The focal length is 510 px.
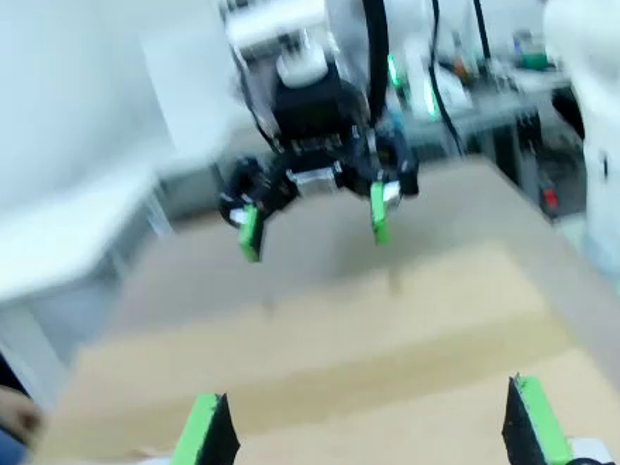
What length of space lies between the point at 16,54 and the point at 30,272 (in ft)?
4.62

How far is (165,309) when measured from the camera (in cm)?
63.2

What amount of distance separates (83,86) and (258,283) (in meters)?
2.19

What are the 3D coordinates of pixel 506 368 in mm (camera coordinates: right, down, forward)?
(106, 73, 255)

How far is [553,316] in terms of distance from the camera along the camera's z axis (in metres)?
0.27

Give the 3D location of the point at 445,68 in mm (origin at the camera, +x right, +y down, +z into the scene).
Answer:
(527, -644, 1881)

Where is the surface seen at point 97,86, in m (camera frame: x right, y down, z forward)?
(-1.136, -0.781, 2.503)

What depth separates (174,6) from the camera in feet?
8.73

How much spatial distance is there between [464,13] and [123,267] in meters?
2.30

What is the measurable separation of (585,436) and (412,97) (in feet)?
5.50

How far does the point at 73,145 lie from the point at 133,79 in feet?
2.58

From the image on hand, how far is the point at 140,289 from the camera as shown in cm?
70.2

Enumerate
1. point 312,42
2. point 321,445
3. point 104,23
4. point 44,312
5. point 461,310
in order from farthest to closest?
point 104,23 → point 44,312 → point 312,42 → point 461,310 → point 321,445

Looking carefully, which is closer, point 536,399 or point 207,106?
point 536,399

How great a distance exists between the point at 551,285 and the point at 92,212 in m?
1.02

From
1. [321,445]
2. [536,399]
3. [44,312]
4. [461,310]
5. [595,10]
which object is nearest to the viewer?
[536,399]

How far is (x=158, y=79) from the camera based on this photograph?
190.3 cm

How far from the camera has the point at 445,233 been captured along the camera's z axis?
0.61 metres

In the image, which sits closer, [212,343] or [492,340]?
[492,340]

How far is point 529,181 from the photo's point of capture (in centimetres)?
182.8

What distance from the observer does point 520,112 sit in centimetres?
164.0

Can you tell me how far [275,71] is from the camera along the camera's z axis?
42.7 centimetres

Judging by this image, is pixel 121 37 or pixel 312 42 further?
pixel 121 37
